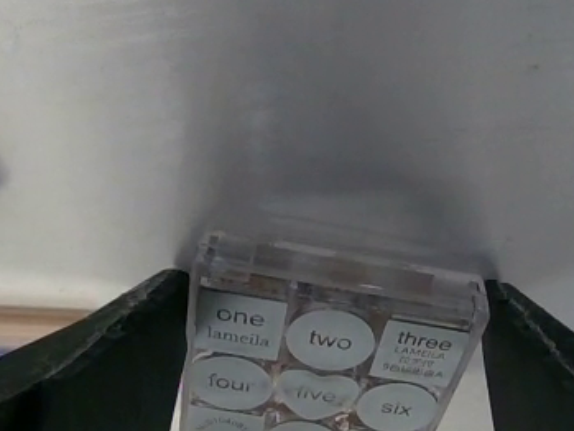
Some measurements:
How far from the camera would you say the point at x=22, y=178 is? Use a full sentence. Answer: The range from the camera to the point at x=22, y=178 is 14.3 cm.
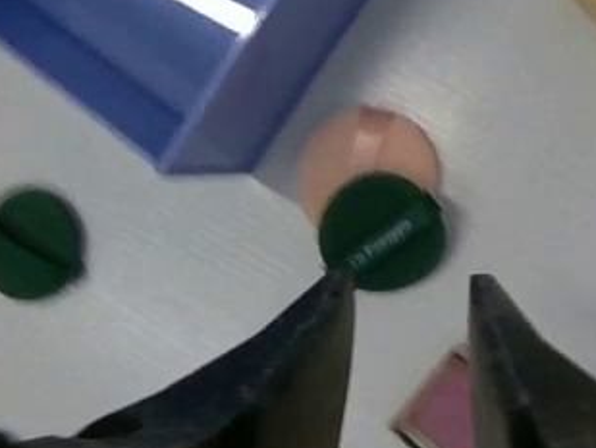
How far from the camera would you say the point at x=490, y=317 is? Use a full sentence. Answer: The range from the camera to the point at x=490, y=317 is 11.2 cm.
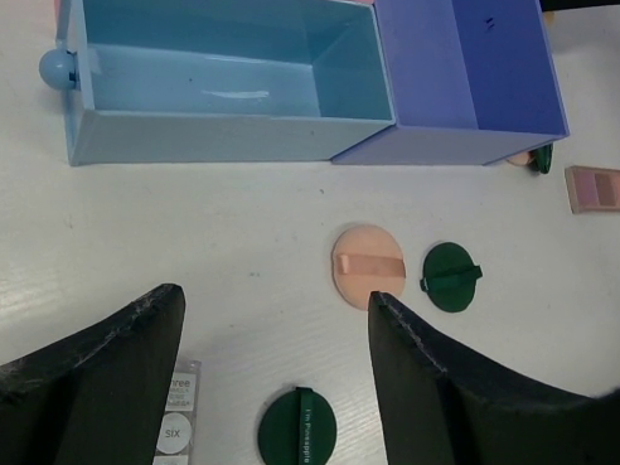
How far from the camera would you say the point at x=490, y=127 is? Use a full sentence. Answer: The range from the camera to the point at x=490, y=127 is 42.1 cm.
